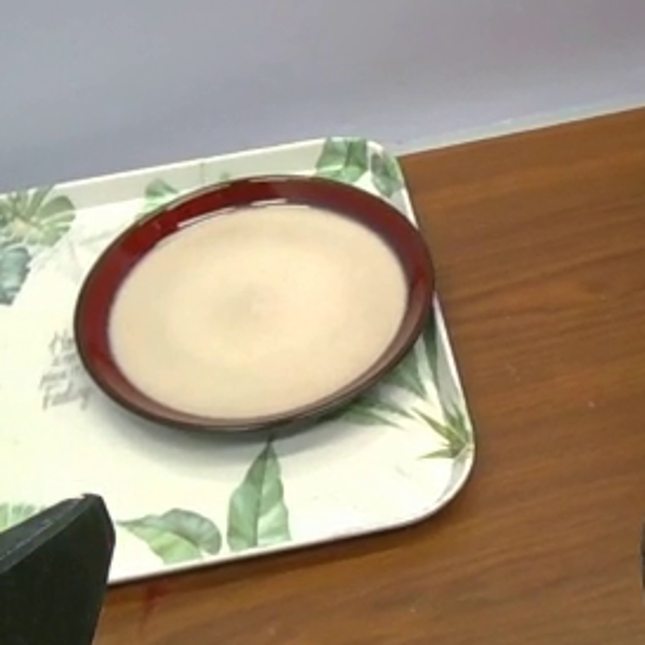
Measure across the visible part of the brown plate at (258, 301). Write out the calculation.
Real size ≈ 20.1 cm
Opposite edges: (76, 304), (431, 304)
Size in pixels = 431 - 76 = 355 px
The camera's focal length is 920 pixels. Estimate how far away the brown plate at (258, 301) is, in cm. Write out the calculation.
Distance from the camera = focal length · real size / size in pixels = 920 · 20.1 / 355 = 52.1 cm
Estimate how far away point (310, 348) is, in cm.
50.9
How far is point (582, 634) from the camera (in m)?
0.41
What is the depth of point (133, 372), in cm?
50.1
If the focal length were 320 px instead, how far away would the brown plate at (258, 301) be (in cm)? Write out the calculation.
Distance from the camera = focal length · real size / size in pixels = 320 · 20.1 / 355 = 18.1 cm
